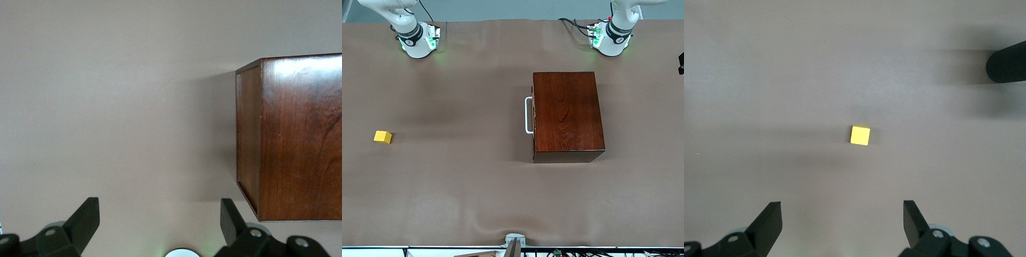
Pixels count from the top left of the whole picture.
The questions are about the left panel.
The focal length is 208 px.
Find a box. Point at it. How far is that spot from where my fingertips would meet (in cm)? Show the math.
Where the fingertips would meet: pixel (159, 209), depth ≈ 16.4 cm
Box: pixel (299, 133), depth ≈ 41.2 cm
Forward = object depth - fingertip depth = 41.2 - 16.4 = 24.8 cm
Right of the fingertips ≈ 26.4 cm
Down from the fingertips ≈ -5.7 cm
Straight-line distance = √(forward² + right² + down²) = √(24.8² + 26.4² + (-5.7)²) = 36.7 cm
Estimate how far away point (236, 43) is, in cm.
58.9
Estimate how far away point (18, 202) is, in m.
0.719
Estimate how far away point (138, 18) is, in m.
0.596
